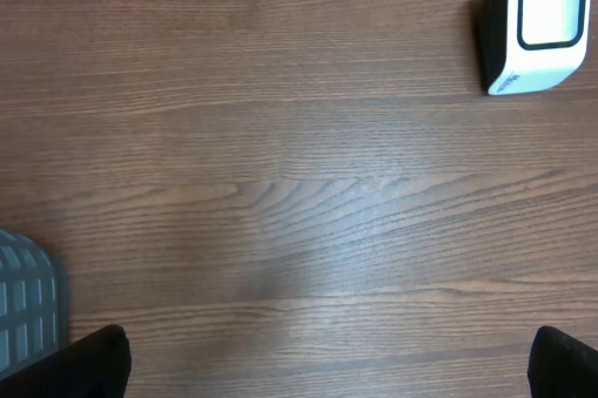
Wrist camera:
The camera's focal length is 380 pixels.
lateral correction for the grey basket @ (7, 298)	235 mm to the left
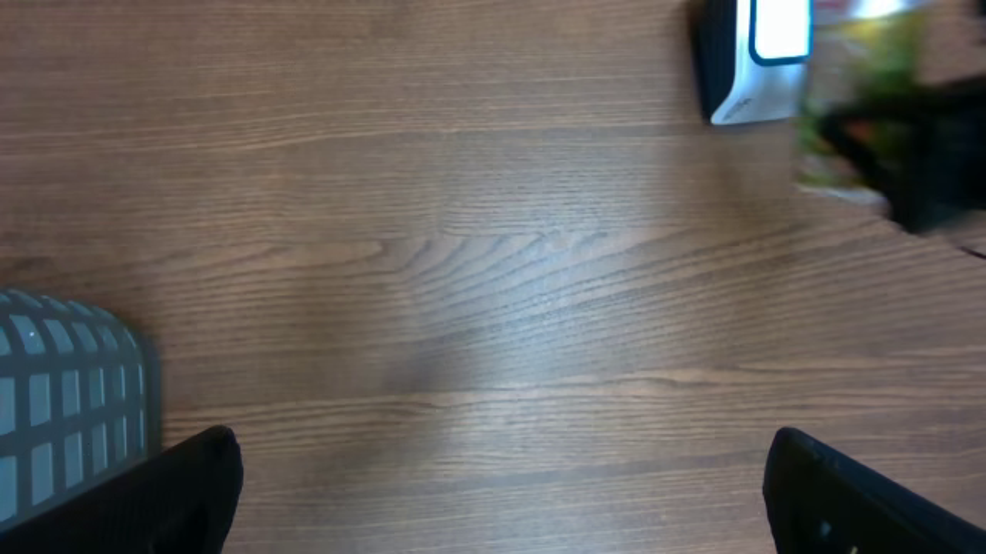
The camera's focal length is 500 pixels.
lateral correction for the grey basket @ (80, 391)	235 mm to the left
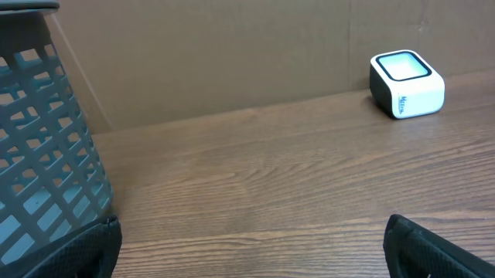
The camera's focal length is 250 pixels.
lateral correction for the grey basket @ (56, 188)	201 mm to the left
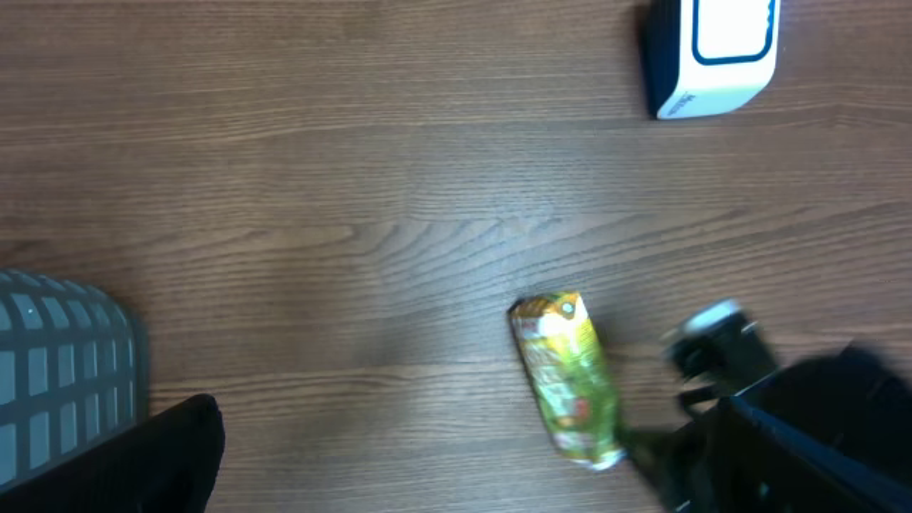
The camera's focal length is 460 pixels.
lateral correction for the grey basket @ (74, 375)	235 mm to the left
